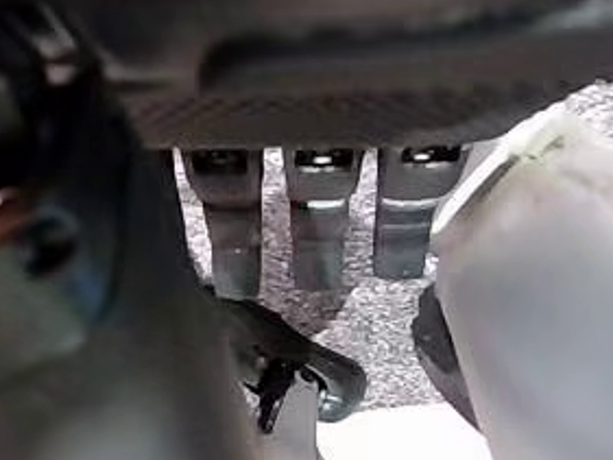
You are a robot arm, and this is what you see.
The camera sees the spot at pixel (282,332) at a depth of 64.0 centimeters.
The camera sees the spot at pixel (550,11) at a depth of 5.9 centimeters.
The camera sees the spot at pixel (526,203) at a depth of 16.8 centimeters.
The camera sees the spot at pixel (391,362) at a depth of 65.1 centimeters.
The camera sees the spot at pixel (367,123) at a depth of 7.4 centimeters.
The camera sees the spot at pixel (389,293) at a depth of 63.0 centimeters.
